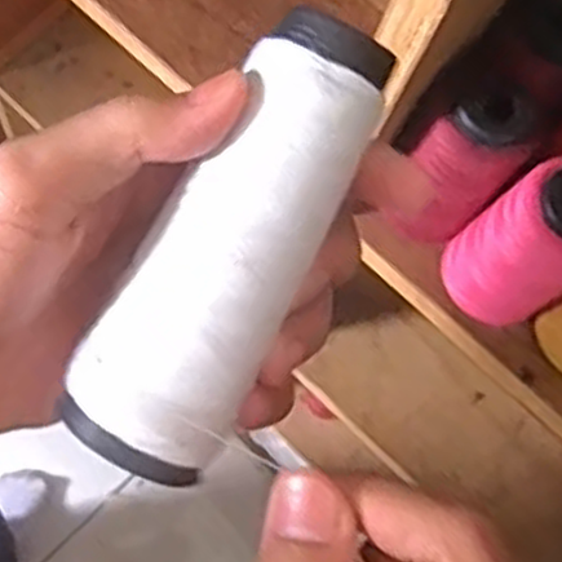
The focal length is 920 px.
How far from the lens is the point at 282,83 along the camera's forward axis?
20.9cm

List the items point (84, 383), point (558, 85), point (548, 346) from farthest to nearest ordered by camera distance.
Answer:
1. point (548, 346)
2. point (558, 85)
3. point (84, 383)

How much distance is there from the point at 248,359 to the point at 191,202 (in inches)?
1.56

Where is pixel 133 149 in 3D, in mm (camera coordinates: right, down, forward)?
(-33, -30, 205)

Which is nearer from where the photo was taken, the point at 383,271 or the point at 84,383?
the point at 84,383

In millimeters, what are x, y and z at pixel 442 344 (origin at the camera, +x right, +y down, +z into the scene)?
(126, 48, 771)

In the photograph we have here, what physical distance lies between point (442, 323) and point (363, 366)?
0.313m

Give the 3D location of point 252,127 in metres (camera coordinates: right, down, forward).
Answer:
(-0.007, -0.035, 0.210)

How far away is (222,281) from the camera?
21.0cm

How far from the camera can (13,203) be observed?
19.6 cm

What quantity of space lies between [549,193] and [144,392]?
0.655 feet

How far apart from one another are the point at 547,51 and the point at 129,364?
9.58 inches

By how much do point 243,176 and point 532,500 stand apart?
613 millimetres

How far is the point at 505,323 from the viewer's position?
1.462ft

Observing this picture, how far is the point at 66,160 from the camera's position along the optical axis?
0.659 feet

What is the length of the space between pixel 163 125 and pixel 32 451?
1197 mm

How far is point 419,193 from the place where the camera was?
234 millimetres

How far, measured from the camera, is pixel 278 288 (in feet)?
0.725

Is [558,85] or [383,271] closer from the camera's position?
[558,85]

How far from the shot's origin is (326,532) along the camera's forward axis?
0.208 meters

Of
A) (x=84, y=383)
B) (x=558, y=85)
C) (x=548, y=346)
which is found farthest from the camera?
(x=548, y=346)

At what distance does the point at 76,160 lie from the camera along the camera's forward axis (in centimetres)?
20.2

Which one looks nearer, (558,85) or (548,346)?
(558,85)
